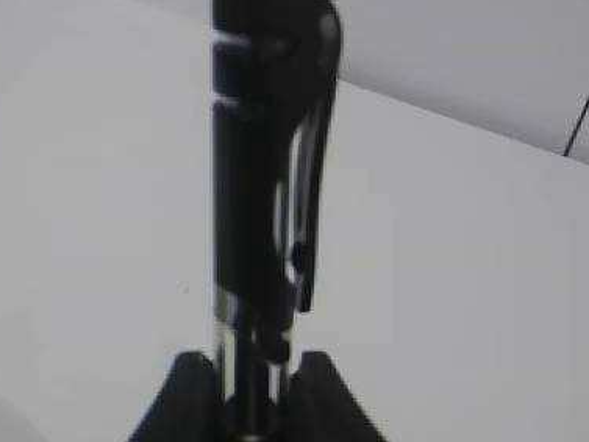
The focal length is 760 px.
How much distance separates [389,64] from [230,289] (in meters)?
0.75

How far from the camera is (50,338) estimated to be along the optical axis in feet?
1.50

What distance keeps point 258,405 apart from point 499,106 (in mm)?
733

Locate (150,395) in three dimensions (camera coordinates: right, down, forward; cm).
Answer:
(-8.1, 9.9, 43.2)

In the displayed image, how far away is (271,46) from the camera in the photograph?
9.3cm

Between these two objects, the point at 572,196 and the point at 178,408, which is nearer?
the point at 178,408

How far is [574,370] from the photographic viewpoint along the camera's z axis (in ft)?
1.68

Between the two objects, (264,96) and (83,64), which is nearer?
(264,96)

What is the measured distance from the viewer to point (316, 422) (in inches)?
3.71

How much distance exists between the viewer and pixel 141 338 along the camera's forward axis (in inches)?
18.44

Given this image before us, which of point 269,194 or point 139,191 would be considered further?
point 139,191

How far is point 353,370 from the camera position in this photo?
18.71 inches

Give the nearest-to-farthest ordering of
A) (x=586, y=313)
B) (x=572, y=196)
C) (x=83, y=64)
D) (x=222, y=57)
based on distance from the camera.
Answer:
(x=222, y=57) → (x=586, y=313) → (x=572, y=196) → (x=83, y=64)

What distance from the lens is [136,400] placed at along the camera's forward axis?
0.43 m

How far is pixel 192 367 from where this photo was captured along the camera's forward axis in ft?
0.36

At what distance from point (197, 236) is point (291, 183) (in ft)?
1.53

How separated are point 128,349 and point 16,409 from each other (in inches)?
2.95

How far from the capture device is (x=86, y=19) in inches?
34.19

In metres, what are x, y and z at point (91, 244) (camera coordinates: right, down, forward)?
(-0.143, 0.017, 0.535)

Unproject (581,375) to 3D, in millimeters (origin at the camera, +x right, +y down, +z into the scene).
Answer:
(184, 99, 507)

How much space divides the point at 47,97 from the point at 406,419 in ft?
1.49

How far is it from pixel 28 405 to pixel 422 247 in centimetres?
31.9

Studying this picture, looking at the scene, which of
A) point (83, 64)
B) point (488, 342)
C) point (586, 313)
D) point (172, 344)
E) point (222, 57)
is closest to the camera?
point (222, 57)
